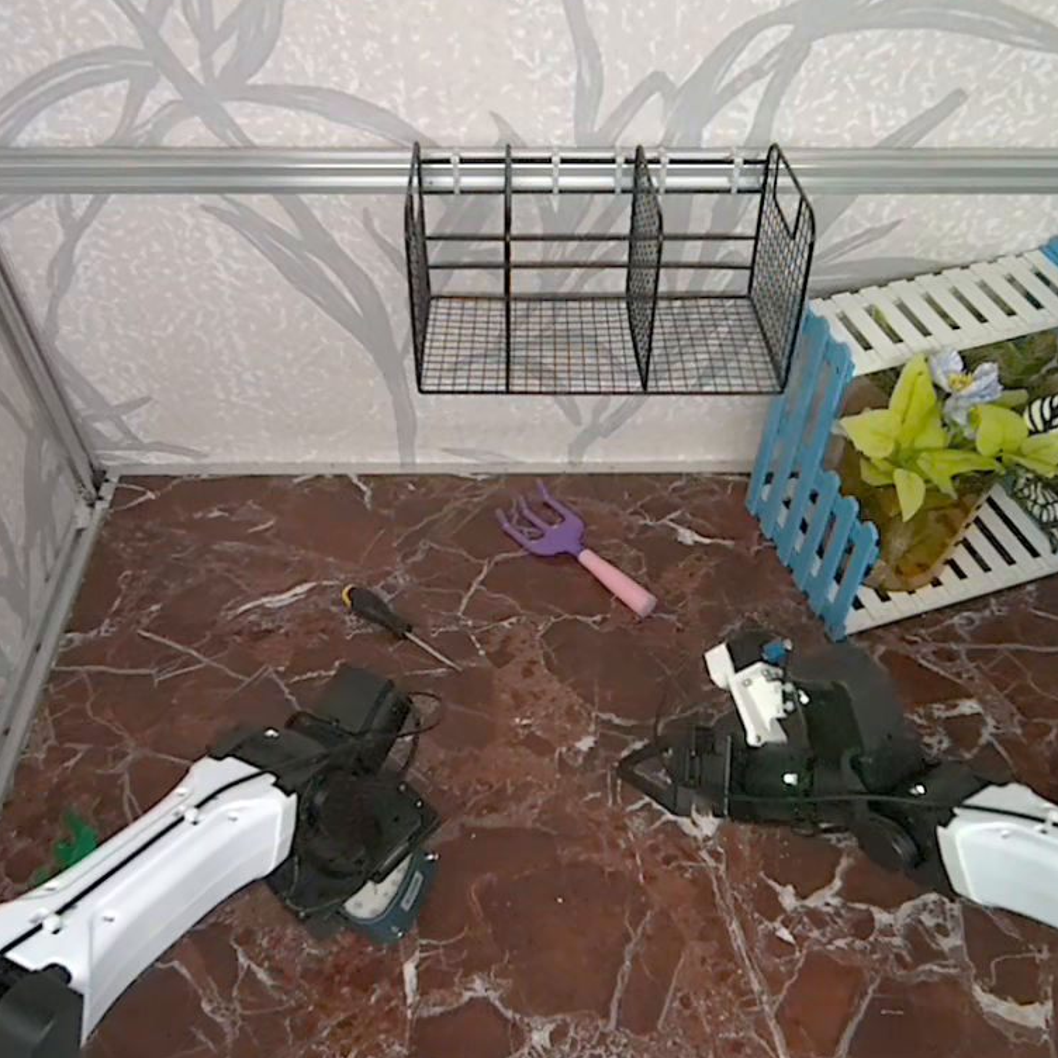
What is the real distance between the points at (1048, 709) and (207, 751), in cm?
81.5
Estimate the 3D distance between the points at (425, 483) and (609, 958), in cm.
58.7
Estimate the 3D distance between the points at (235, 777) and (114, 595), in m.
0.606
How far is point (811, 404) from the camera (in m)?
1.003
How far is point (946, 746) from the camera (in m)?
1.005
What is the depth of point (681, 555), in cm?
115.5
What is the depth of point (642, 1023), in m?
0.839
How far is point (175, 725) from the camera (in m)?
1.013
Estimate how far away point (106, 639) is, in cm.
108.3
